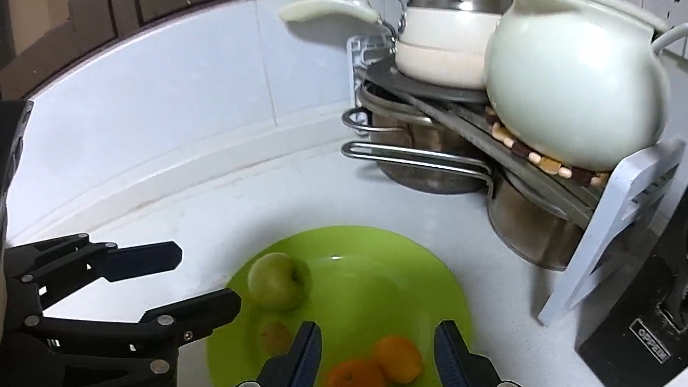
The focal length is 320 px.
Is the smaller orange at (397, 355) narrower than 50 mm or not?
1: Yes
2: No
1

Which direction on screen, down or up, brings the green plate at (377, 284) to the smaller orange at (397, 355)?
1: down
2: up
1

